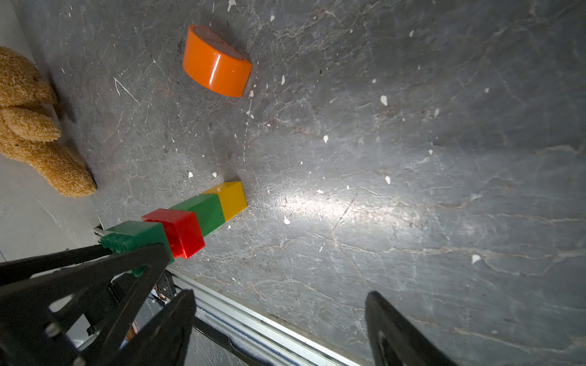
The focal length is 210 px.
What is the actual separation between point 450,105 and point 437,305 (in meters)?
0.153

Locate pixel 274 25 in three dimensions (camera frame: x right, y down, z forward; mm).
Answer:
(-6, -124, 172)

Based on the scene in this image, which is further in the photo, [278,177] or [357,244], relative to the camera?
[278,177]

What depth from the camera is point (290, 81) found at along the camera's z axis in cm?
18.0

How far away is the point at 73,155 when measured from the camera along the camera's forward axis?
21.07 inches

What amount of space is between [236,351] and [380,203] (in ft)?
1.264

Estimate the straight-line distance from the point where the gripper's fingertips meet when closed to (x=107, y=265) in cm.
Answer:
10.6

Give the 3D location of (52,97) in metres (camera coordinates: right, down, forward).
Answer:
(-0.504, -0.177, 0.449)

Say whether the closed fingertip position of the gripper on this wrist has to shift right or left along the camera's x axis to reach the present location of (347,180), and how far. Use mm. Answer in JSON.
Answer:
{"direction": "right", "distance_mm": 57}

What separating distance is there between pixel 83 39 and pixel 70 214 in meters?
0.505

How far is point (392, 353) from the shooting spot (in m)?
0.081

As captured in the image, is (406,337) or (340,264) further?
(340,264)

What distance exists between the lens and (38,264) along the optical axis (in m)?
0.151

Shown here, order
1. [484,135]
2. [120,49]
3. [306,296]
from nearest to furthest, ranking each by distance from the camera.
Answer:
[484,135]
[306,296]
[120,49]

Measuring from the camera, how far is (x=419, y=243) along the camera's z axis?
0.167 m

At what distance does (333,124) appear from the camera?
0.173m

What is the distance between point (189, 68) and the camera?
0.186 metres

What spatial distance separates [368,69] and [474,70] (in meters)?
0.060

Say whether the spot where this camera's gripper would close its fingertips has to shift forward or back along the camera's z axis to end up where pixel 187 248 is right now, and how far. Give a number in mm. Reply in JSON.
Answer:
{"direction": "forward", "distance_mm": 82}

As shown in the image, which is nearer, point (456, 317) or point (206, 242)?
point (456, 317)

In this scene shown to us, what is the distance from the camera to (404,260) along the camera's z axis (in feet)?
0.583

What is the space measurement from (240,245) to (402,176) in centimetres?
21.8

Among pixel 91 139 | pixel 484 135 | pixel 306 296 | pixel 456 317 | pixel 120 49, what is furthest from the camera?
pixel 91 139

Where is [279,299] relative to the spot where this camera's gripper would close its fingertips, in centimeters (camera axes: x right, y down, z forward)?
(-0.4, 9.7, 18.6)

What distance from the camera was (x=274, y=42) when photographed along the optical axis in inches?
6.96

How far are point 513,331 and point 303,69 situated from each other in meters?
0.246

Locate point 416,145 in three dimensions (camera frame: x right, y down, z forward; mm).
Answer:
(97, -26, 148)
